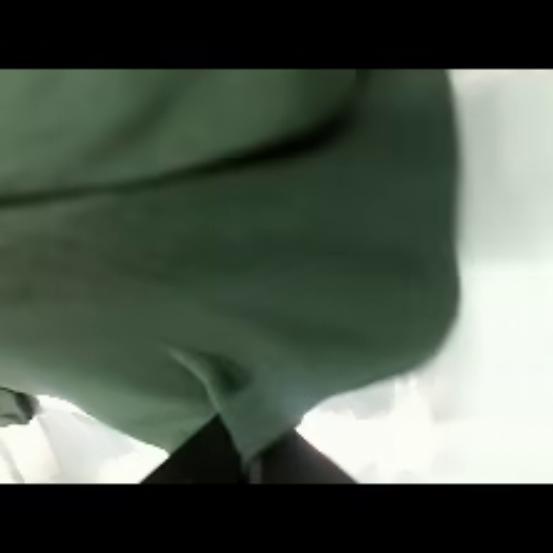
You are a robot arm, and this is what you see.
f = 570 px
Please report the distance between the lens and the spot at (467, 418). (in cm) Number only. 22
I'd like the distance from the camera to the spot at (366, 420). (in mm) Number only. 255
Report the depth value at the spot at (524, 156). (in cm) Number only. 17
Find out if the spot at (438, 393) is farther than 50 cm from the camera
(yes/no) no
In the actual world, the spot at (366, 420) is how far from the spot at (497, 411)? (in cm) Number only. 6
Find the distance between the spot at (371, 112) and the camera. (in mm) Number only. 190
